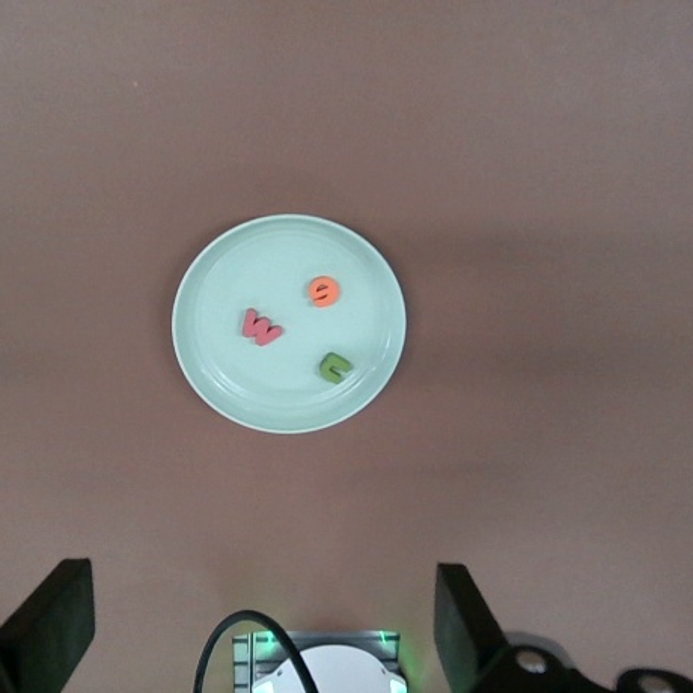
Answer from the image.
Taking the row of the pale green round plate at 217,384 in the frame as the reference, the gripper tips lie below it.
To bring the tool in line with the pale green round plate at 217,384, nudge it left.
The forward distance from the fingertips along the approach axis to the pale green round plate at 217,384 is 368 millimeters.
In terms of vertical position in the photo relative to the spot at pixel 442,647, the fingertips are further up.
